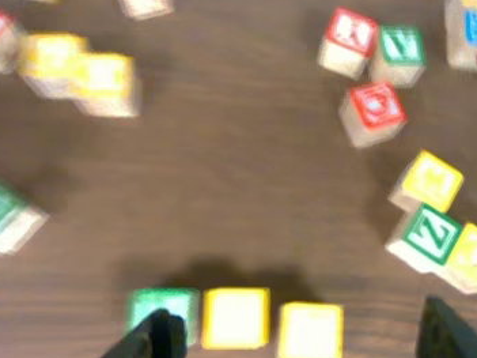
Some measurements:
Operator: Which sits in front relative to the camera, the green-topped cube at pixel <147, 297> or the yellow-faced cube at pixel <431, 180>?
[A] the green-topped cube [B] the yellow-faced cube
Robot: A
